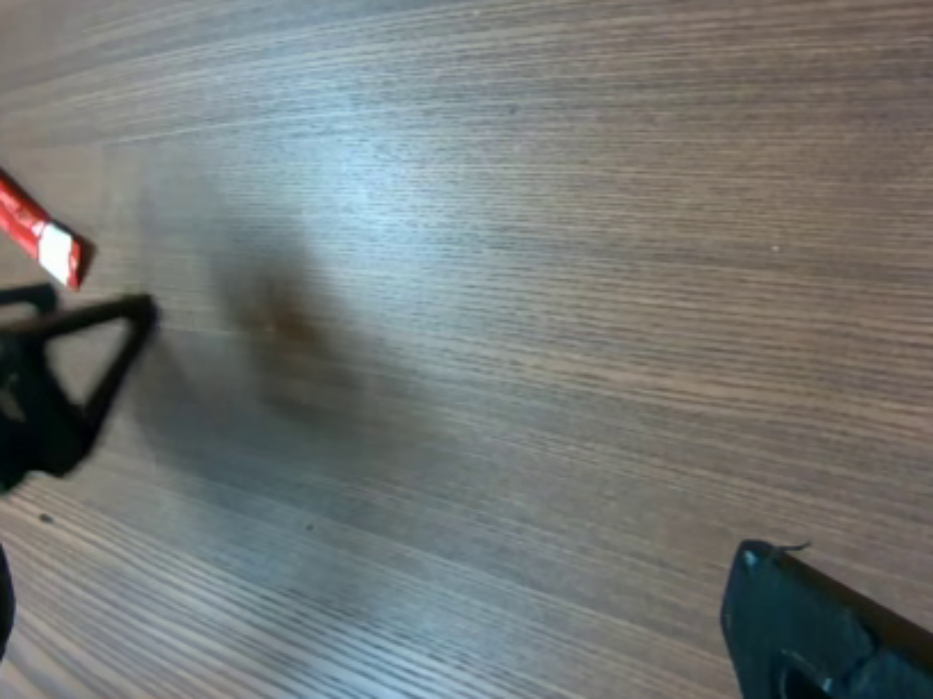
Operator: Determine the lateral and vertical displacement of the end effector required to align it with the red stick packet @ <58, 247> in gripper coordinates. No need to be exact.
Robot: 19 cm to the left, then 9 cm down
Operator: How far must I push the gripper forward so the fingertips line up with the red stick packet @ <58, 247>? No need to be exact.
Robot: ~35 cm
